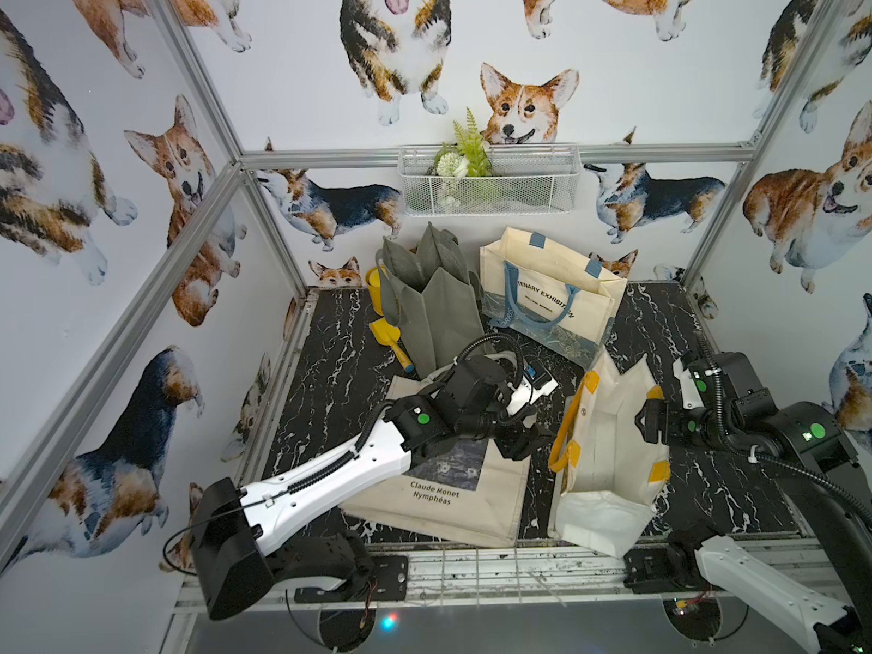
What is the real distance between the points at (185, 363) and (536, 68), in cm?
89.5
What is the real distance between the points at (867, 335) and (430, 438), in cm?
77.9
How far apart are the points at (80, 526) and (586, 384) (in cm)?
79.2
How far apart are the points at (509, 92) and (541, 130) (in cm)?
11.3
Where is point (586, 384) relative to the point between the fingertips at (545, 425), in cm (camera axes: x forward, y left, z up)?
6.5, -8.8, 6.0
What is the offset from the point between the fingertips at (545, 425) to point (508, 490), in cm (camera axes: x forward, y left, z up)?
13.3, 5.3, -16.8
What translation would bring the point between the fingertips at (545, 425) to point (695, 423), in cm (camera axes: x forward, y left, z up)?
-13.3, -18.8, 3.6
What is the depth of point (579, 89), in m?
0.859
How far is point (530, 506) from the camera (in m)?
0.837
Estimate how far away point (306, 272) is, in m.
1.217
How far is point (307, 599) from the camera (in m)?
0.732
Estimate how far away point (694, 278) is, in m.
1.235
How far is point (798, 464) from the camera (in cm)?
40.8
